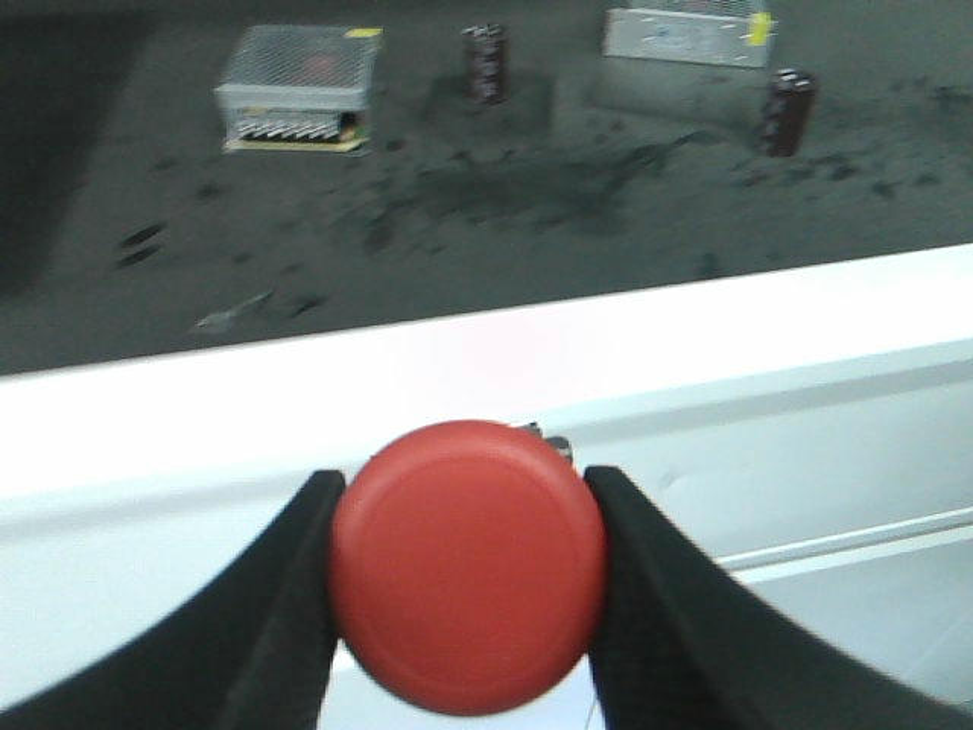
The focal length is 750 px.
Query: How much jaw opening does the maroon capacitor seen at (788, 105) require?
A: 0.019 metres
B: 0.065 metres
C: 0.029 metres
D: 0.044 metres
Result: C
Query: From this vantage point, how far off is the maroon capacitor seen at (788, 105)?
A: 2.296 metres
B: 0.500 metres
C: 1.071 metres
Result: B
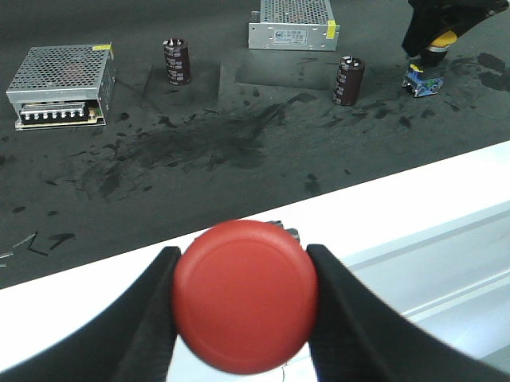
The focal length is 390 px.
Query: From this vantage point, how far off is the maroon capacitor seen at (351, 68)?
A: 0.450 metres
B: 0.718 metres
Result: A
